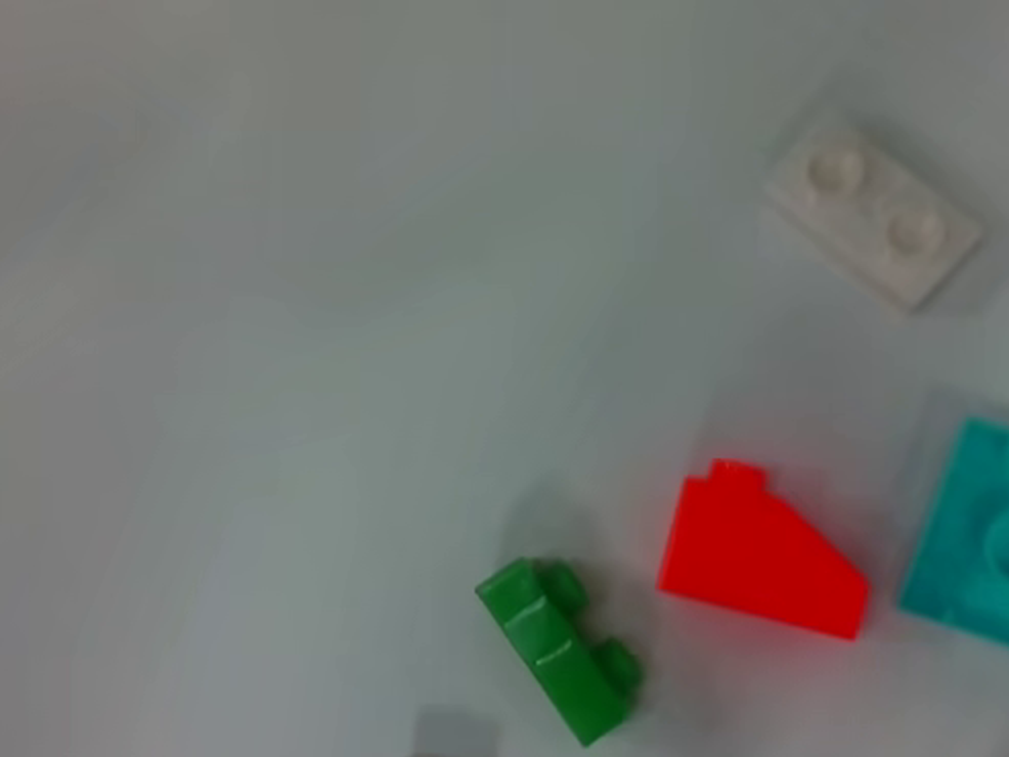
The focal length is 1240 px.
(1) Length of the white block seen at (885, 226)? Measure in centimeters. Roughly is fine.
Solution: around 3 centimeters
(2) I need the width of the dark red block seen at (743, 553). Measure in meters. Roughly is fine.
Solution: around 0.02 meters
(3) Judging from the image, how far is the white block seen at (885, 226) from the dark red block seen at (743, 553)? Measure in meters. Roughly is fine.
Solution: around 0.06 meters
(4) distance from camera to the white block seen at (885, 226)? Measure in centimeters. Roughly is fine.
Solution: around 20 centimeters
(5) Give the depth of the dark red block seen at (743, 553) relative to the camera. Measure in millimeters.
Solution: around 201 millimeters
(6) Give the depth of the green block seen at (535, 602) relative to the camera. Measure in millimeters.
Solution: around 206 millimeters
